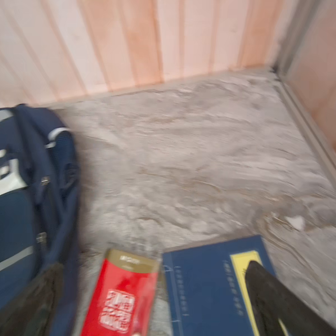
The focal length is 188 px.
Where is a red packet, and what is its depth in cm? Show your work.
Pixel: (121, 290)
Edge pixels: (94, 291), (152, 306)
Size in pixels = √((152 − 94)² + (306 − 291)²) = 60 px
Physical size ≈ 7.8 cm
Depth = focal length × physical size ÷ size in pixels = 188 × 7.8 ÷ 60 = 24.4 cm
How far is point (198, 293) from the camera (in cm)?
22.9
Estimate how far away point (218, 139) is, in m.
0.346
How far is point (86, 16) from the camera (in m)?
0.370
